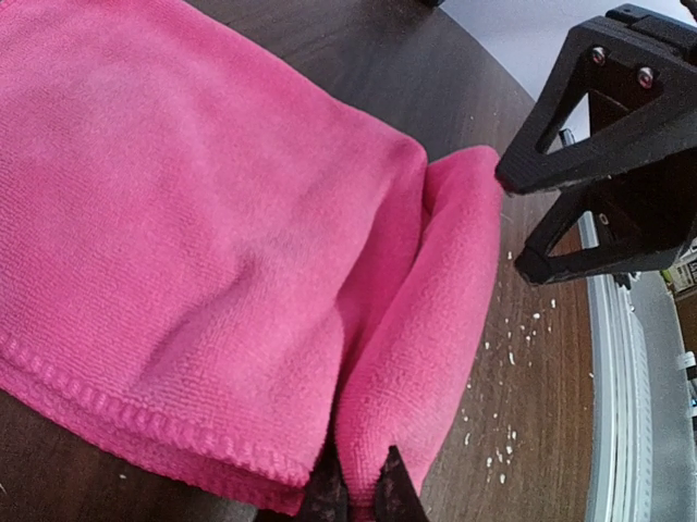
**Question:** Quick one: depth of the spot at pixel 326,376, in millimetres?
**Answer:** It's 91 millimetres away.

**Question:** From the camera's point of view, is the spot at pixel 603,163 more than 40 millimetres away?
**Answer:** Yes

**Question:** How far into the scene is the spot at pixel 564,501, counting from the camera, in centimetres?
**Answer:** Somewhere near 16.1 centimetres.

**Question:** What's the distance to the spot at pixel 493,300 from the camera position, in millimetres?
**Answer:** Somewhere near 185 millimetres.

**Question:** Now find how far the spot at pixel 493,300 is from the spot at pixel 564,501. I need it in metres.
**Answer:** I'd say 0.130 metres.

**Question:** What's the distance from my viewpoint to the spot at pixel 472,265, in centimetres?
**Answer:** The depth is 11.4 centimetres.

